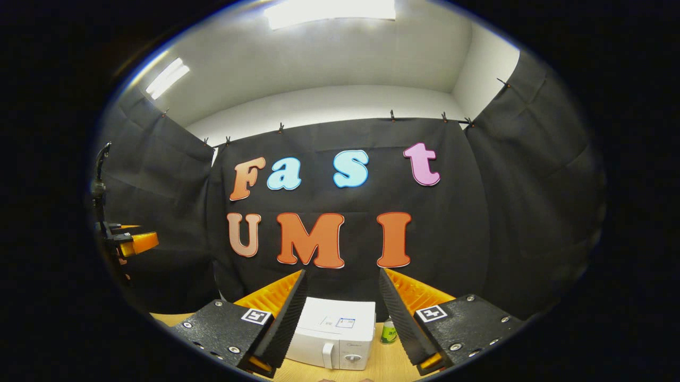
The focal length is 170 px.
Looking at the spot at pixel 325,220 and the spot at pixel 470,115, the camera sits closer to the spot at pixel 325,220.
Looking through the camera, the spot at pixel 410,157 is about 80.7cm away.
In the real scene, the spot at pixel 410,157 and the spot at pixel 307,265 are separated by 80.5cm, point to point.
The camera sees the spot at pixel 440,289 at a depth of 59.8cm.
Given the spot at pixel 252,150 and the spot at pixel 307,265, the farther one from the lens is the spot at pixel 252,150.
Measured from the camera, the spot at pixel 346,78 is 165.9cm away.
